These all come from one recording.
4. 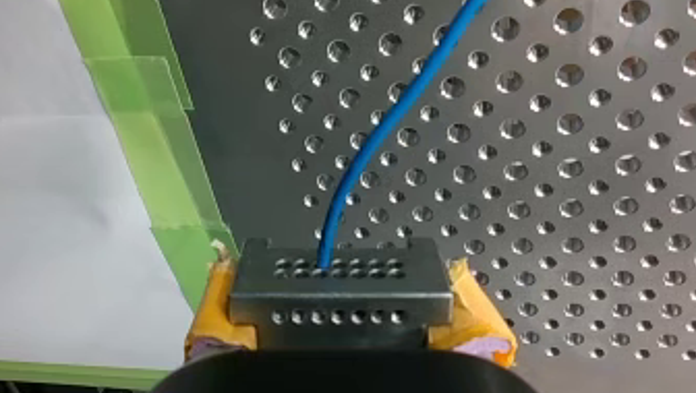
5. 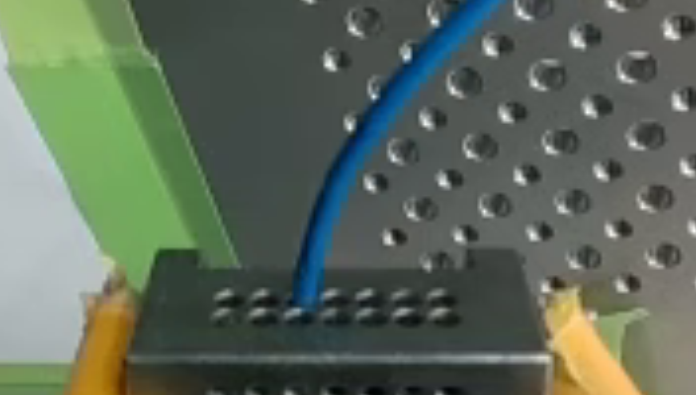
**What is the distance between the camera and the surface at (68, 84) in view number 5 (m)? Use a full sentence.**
The photo places the surface at (68, 84) in view number 5 at a depth of 0.321 metres.

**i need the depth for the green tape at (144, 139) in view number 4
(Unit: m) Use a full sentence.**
Seen from the camera, the green tape at (144, 139) in view number 4 lies at a depth of 0.287 metres.

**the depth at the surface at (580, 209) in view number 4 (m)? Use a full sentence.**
The surface at (580, 209) in view number 4 is at a depth of 0.263 metres.

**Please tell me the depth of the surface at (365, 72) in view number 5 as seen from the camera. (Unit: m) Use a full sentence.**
The depth of the surface at (365, 72) in view number 5 is 0.295 metres.

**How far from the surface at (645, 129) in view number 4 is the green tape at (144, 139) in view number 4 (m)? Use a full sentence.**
Measured point to point, the green tape at (144, 139) in view number 4 and the surface at (645, 129) in view number 4 are 0.210 metres apart.

